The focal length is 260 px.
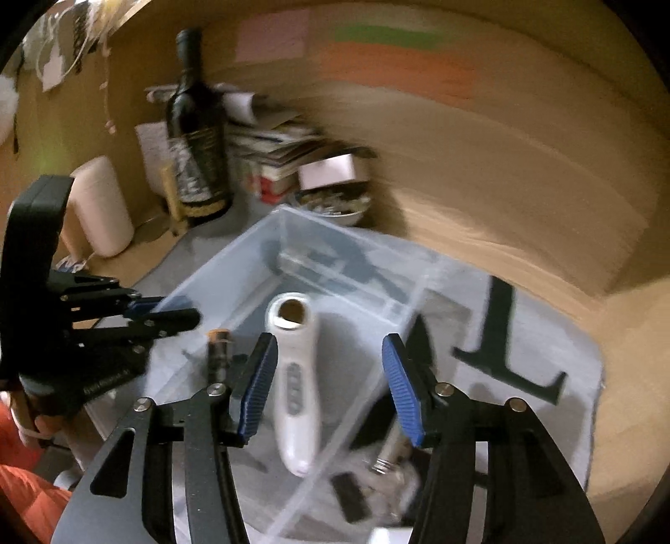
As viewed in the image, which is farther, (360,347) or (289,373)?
(360,347)

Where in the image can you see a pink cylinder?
[100,205]

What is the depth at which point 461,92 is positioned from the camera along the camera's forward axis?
220 millimetres

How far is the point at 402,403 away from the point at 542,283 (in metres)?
0.371

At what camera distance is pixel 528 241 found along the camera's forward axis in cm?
28.1

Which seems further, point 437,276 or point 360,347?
point 437,276

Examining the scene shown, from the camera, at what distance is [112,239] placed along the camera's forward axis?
11.43 inches

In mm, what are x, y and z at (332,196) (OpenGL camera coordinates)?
(5, 105, -324)

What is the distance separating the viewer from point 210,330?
22.3 centimetres

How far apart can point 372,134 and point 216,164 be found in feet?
0.693

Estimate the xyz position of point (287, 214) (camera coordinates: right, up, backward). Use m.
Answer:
(-0.043, 0.065, -0.257)

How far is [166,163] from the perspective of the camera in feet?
1.046

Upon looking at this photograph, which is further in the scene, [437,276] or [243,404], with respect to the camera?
[437,276]

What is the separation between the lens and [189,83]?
0.639 feet

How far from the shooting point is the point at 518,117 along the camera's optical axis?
198 mm

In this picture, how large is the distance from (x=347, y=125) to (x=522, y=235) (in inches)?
11.56

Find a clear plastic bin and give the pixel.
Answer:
[234, 255]

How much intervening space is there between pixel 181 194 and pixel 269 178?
0.389 ft

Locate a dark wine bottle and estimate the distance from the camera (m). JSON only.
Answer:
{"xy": [199, 138], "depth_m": 0.232}

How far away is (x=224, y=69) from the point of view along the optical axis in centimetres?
33.8
